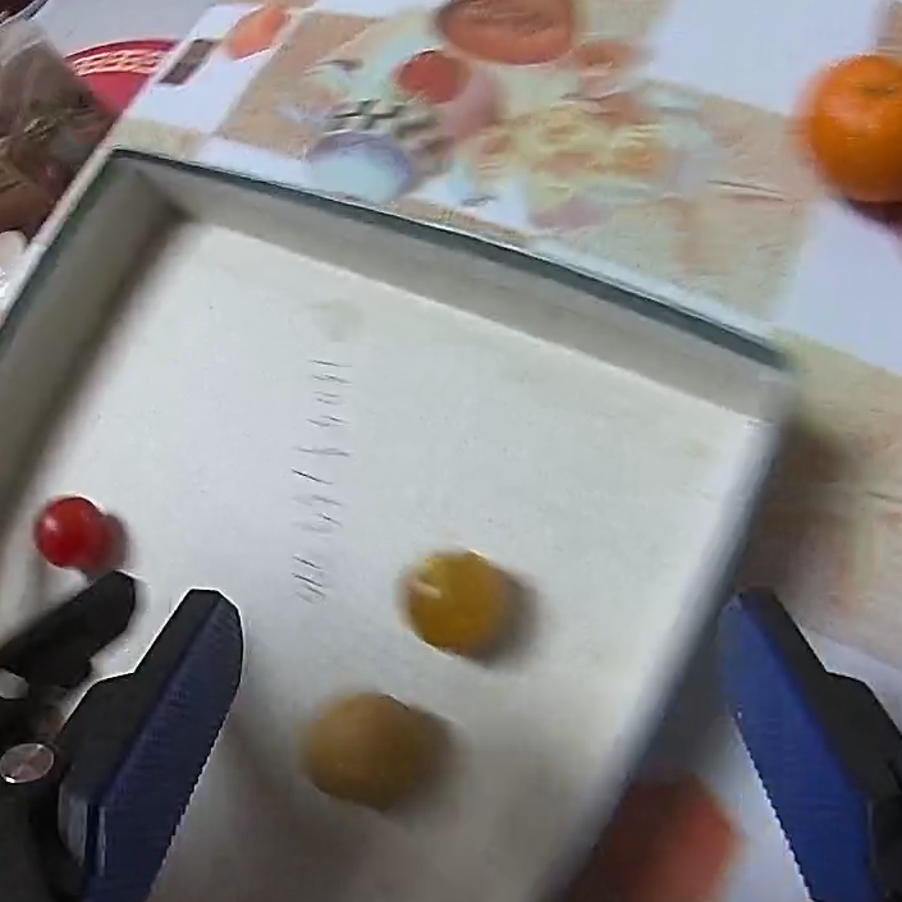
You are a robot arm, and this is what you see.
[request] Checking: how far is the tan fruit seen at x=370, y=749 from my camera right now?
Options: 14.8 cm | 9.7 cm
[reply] 14.8 cm
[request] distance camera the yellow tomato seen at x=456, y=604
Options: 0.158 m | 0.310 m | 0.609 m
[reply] 0.158 m
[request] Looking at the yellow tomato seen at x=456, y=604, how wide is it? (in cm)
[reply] 2.2 cm
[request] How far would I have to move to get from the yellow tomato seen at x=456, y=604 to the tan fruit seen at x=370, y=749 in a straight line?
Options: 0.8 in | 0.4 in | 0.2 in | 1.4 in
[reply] 1.4 in
